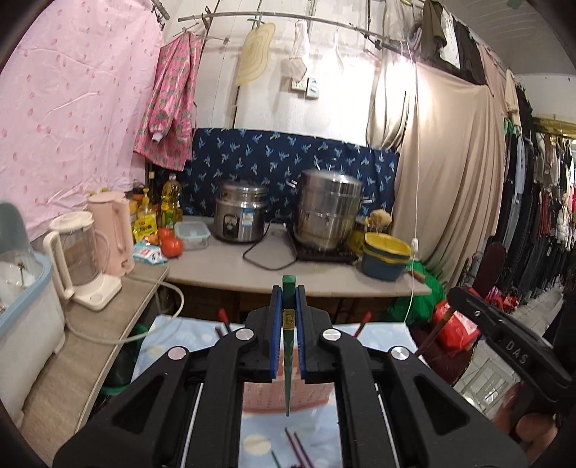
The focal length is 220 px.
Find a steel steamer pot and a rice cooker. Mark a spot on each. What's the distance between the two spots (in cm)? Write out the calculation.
Steel steamer pot: pixel (328, 210), depth ~ 86.0 cm
Rice cooker: pixel (240, 211), depth ~ 91.2 cm
Difference across the image ~ 36.1 cm
Depth difference = 91.2 - 86.0 = 5.2 cm
Distance = sqrt(difference across the image**2 + depth difference**2) = sqrt(36.1**2 + 5.2**2) = 36.5 cm
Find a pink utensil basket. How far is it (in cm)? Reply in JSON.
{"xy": [265, 395], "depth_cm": 30.0}
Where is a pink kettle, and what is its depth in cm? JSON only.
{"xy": [111, 230], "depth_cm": 47.6}
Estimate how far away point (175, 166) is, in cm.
99.3
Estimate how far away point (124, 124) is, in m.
0.715
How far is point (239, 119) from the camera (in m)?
1.126
